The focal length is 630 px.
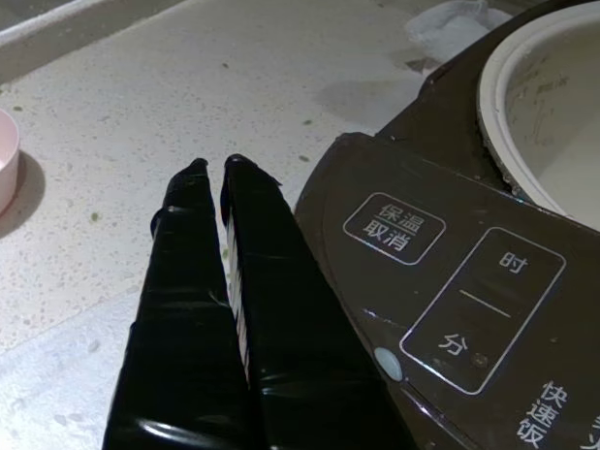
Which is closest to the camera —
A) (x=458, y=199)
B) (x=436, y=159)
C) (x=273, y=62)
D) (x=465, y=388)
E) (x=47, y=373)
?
(x=465, y=388)

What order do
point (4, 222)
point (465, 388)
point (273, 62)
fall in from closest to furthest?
point (465, 388), point (4, 222), point (273, 62)

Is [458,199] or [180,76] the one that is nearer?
[458,199]

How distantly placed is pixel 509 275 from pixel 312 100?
411 mm

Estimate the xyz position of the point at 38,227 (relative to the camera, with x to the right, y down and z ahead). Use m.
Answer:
(-0.185, 0.003, 0.414)

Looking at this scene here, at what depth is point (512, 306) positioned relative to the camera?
0.159 m

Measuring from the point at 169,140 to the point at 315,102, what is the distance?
0.136 m

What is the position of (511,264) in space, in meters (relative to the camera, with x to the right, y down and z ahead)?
(0.051, 0.010, 0.167)

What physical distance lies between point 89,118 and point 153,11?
19.3cm

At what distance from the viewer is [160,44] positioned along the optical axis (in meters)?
0.602

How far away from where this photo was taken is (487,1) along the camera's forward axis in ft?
1.991

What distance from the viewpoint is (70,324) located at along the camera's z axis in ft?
1.170

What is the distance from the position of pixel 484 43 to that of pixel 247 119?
244 millimetres

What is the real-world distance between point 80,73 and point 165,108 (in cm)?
10.0

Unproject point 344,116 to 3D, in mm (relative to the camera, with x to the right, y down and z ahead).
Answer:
(35, -90, 538)

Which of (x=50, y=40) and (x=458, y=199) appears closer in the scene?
(x=458, y=199)

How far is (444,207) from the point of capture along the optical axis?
17.9 cm

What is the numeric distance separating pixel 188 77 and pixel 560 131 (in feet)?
1.071

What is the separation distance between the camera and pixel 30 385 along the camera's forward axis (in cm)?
32.4

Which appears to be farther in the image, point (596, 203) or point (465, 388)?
point (596, 203)

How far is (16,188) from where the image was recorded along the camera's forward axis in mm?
438

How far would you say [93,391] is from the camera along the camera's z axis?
328mm

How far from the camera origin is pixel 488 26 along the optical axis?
59.4 centimetres
